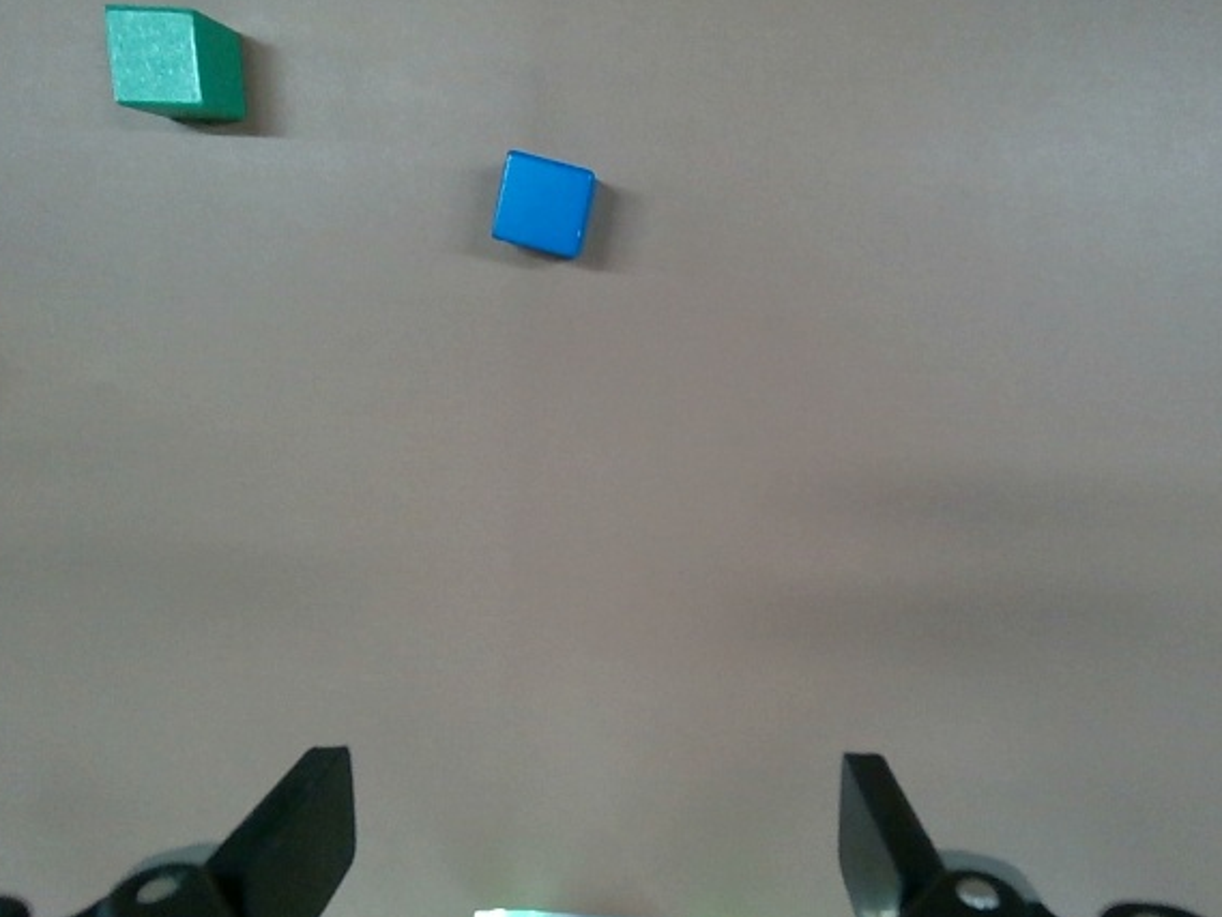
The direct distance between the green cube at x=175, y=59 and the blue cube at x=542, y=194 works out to 21.1 cm.
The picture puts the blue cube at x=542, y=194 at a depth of 47.0 cm.
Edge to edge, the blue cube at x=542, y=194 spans 5.1 cm.
